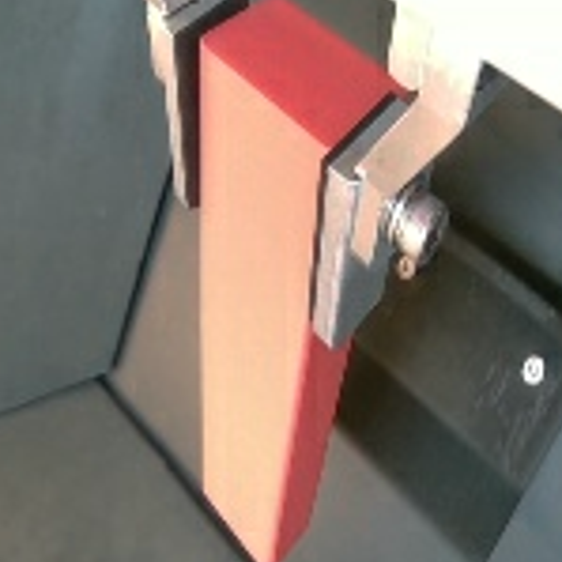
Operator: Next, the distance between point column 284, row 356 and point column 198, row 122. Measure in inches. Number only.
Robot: 1.9
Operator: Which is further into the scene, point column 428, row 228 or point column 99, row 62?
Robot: point column 99, row 62
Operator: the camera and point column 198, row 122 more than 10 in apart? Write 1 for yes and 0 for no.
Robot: 0
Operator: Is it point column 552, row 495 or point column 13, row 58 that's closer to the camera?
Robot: point column 552, row 495
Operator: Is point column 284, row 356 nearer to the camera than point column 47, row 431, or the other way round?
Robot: point column 284, row 356
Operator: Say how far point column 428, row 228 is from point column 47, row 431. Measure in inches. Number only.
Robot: 16.7
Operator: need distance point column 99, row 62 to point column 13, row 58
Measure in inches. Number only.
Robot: 2.2
